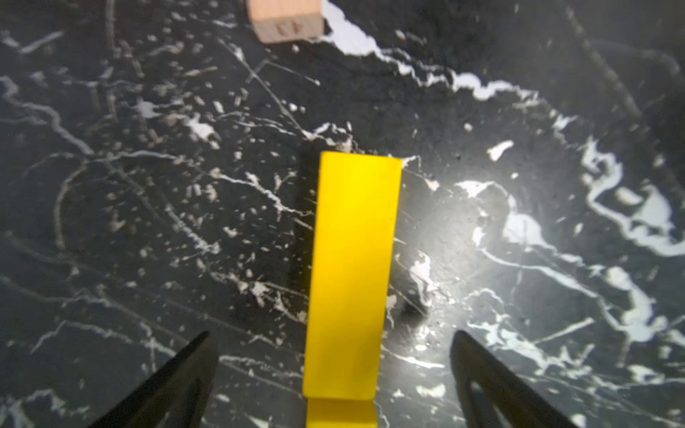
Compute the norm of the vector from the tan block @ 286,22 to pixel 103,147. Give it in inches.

3.4 in

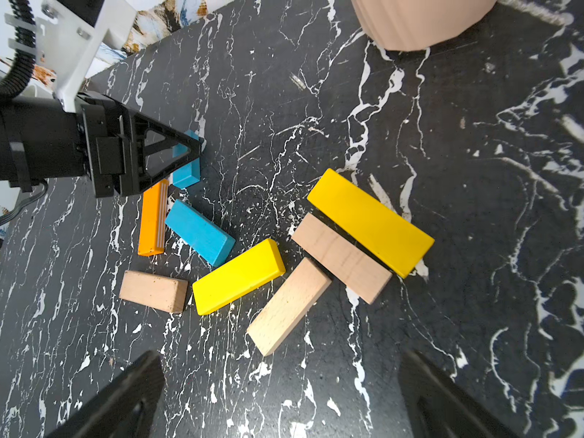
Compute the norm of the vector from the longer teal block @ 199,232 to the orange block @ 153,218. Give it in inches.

3.1 in

